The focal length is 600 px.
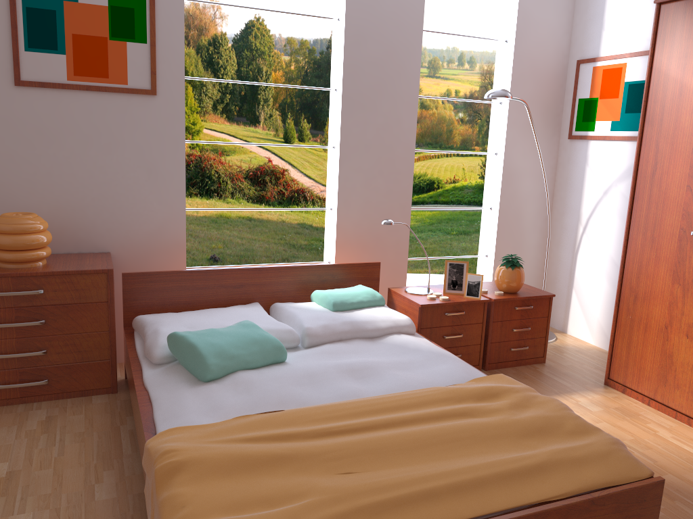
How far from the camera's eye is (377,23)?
3.50 meters

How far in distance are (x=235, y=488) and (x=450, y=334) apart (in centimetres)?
189

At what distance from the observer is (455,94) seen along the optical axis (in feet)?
18.8

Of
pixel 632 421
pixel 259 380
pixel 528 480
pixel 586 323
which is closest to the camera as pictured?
pixel 528 480

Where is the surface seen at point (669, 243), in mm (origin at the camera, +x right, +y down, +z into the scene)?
(1563, -77, 2902)

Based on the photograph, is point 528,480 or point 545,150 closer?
point 528,480

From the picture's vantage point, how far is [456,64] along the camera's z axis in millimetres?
5679

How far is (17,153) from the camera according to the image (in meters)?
2.91

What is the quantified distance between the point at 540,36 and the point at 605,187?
108 centimetres

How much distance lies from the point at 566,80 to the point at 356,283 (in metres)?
2.08

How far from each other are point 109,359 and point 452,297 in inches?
70.9

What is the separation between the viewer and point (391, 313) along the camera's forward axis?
3.07m

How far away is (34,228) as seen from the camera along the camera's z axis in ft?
8.91

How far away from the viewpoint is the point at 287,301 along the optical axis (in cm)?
334

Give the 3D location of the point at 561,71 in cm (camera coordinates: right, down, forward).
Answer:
(146, -128, 407)

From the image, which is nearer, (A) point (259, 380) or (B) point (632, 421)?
(A) point (259, 380)

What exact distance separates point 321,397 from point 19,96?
6.75 feet

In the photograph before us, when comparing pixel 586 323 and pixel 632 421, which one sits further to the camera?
pixel 586 323

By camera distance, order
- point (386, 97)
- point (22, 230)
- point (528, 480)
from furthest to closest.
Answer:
1. point (386, 97)
2. point (22, 230)
3. point (528, 480)

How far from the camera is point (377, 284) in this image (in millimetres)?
3549

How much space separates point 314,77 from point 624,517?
4.58m

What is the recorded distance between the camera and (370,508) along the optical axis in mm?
1552

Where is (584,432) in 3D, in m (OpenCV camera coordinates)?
(0.80, 0.58, 2.01)
